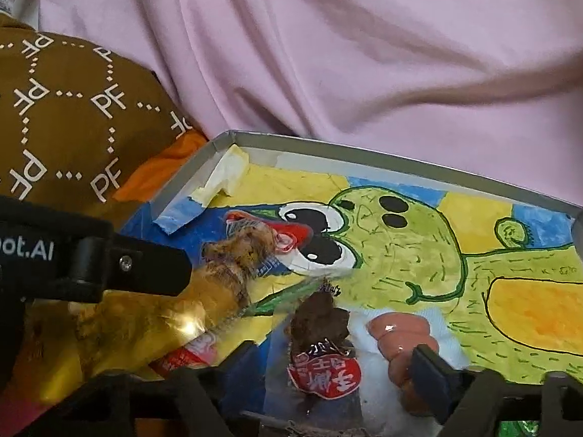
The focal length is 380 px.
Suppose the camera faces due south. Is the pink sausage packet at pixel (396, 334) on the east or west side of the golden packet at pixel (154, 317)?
west
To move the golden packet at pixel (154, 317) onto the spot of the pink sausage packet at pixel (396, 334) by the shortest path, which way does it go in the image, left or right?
right
